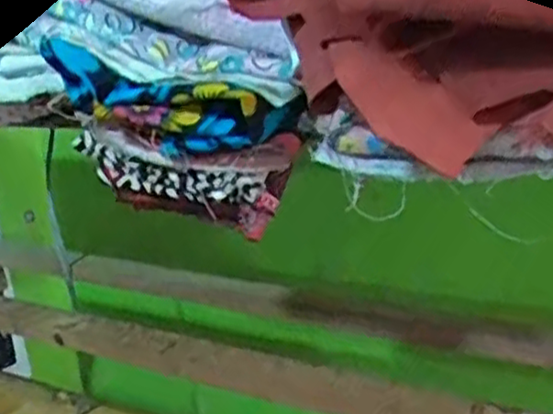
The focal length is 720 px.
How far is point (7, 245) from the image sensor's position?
120.7 cm

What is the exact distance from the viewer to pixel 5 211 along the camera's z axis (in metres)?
1.208

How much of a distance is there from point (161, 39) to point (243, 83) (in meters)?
0.094

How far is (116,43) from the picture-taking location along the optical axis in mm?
492

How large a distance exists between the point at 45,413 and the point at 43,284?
0.274 meters

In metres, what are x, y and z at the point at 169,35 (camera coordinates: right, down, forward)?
(-0.074, -0.119, 0.498)

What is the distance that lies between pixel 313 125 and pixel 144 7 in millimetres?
146

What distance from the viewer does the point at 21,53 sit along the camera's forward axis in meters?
0.577

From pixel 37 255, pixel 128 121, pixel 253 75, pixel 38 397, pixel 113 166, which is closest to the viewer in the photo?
pixel 253 75

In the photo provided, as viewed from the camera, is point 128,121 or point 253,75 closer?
point 253,75

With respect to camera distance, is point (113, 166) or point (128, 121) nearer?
point (128, 121)

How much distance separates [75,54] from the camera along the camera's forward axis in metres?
0.489

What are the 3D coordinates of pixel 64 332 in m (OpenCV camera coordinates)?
(-0.203, 0.120, 0.691)

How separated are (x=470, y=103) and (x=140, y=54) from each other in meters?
0.246

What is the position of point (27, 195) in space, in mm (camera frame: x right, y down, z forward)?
(-414, -19, 1195)

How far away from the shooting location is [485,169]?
39.0 cm

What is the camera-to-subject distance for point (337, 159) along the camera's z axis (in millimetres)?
432

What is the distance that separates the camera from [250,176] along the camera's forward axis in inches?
18.60

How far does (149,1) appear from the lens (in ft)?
1.569

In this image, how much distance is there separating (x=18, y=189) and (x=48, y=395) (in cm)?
36.6

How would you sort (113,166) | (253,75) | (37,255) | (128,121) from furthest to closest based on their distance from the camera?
(37,255) > (113,166) > (128,121) > (253,75)

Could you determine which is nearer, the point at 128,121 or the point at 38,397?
the point at 128,121

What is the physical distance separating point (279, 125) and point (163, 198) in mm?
134
